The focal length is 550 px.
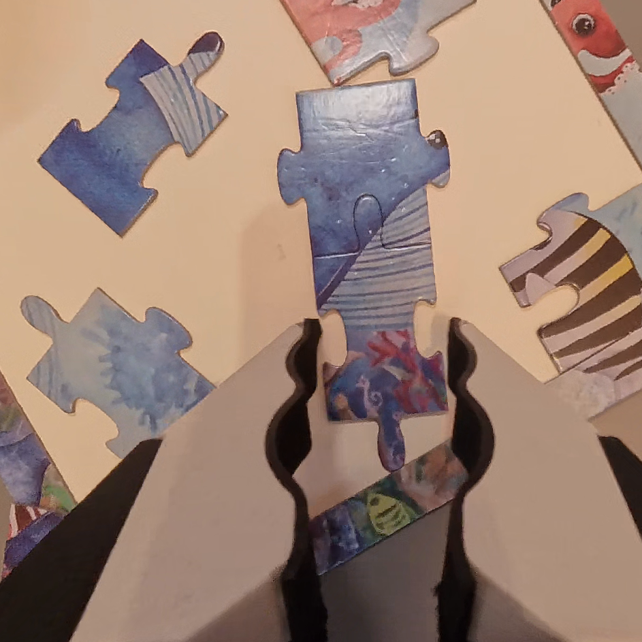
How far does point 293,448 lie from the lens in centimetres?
10.4

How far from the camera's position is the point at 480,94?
0.521 feet

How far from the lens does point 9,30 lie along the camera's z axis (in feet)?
0.60

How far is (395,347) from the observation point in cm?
15.5

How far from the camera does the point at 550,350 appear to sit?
5.80 inches

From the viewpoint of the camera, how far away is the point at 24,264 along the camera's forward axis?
0.575 feet

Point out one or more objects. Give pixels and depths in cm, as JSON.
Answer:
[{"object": "joined blue strip", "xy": [366, 207], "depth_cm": 16.1}]

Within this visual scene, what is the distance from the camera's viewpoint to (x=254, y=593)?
6.5 centimetres
